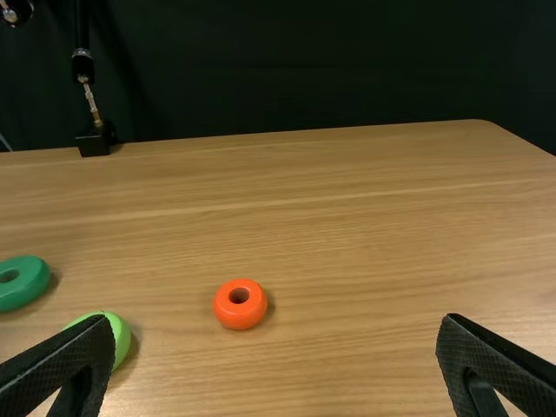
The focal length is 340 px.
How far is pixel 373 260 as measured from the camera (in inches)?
12.98

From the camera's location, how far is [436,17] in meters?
0.605

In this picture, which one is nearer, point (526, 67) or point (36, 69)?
point (36, 69)

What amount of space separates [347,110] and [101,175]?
0.471 metres

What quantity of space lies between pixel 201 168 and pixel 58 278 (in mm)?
245

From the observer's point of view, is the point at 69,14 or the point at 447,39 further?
the point at 447,39

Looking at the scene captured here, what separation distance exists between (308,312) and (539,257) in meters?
0.238

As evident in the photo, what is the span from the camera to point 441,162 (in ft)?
1.639

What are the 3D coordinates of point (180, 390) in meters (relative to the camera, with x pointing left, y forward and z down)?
(0.063, 0.229, 0.124)

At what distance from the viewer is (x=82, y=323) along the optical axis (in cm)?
8.5

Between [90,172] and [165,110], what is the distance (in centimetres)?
21.3

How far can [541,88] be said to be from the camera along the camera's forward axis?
2.258 feet

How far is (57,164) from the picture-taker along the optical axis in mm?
532

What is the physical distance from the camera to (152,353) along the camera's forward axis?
253 mm

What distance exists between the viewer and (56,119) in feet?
2.050

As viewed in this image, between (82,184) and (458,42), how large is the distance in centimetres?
69.9

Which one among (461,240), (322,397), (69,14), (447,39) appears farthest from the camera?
(447,39)

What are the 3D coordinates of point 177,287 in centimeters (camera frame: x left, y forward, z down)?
(8.7, 30.8, 7.1)

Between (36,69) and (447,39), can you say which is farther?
(447,39)

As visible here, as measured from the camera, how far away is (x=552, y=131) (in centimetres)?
74.4

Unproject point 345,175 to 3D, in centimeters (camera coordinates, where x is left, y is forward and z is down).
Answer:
(-10.3, 47.5, -4.9)

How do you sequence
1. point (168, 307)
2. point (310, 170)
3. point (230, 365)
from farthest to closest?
point (310, 170) → point (168, 307) → point (230, 365)

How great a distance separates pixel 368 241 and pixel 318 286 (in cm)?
8.6
